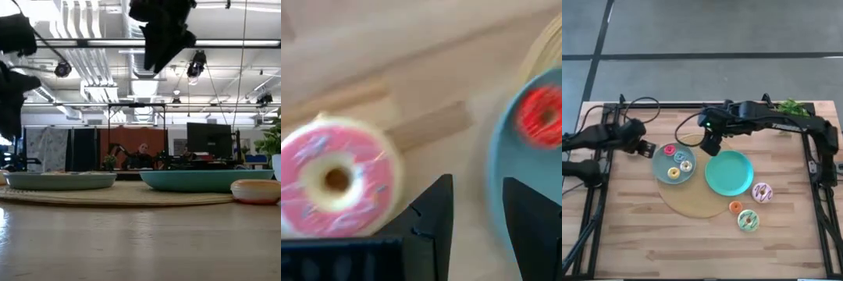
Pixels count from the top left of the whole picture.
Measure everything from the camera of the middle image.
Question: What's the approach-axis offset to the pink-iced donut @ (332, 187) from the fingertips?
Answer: ~0.046 m

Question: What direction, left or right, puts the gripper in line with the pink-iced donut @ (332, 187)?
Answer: left

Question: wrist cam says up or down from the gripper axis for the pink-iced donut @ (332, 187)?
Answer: down

